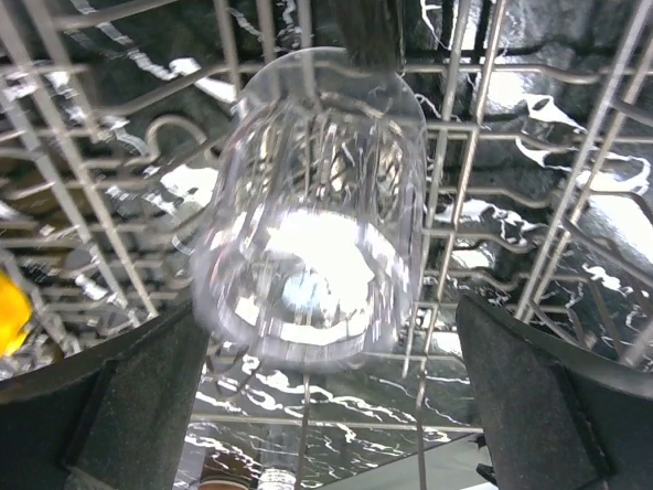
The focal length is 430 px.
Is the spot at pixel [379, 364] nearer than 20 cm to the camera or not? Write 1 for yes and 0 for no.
0
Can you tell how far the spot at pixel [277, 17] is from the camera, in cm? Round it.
About 16 cm
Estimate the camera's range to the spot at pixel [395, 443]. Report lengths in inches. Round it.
About 17 in
